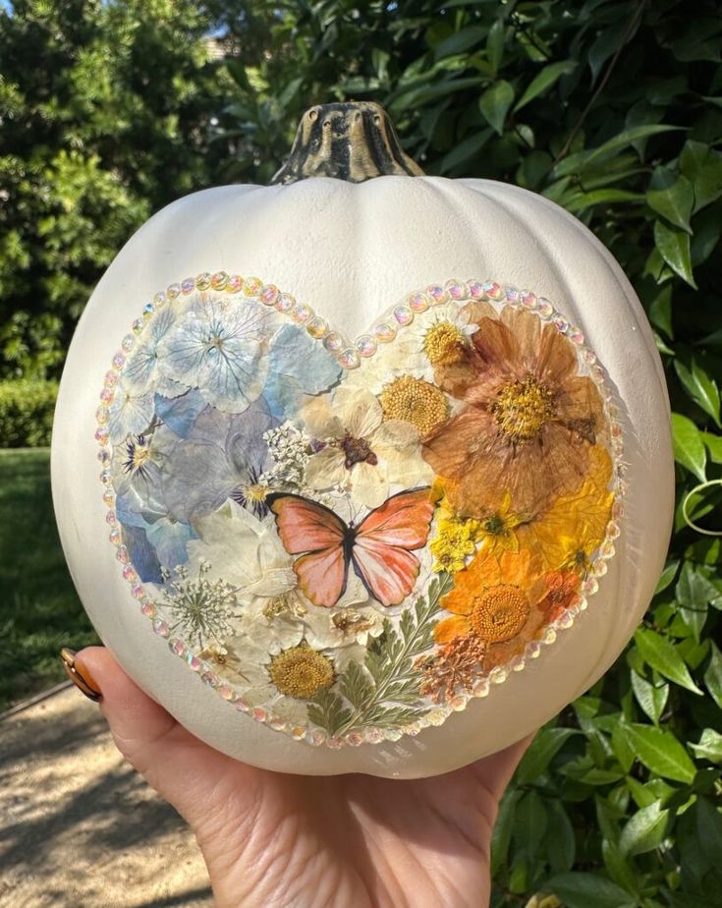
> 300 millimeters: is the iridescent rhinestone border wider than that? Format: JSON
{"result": false}
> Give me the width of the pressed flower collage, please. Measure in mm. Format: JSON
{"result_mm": 134}
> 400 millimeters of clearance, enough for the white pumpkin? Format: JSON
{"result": true}
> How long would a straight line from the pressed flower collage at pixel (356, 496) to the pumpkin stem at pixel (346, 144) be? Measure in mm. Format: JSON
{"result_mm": 121}
